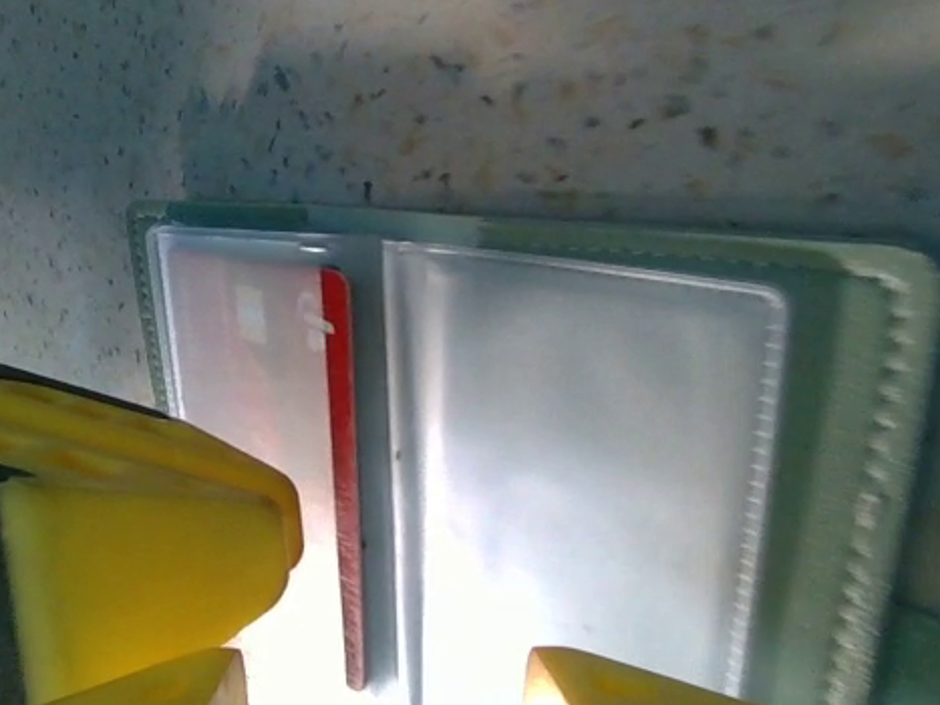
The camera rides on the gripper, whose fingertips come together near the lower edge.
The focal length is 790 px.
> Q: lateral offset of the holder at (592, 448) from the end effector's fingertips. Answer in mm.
Right 29 millimetres
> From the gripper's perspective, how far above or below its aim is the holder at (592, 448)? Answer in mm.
Up 18 millimetres
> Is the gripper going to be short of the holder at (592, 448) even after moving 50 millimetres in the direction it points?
No
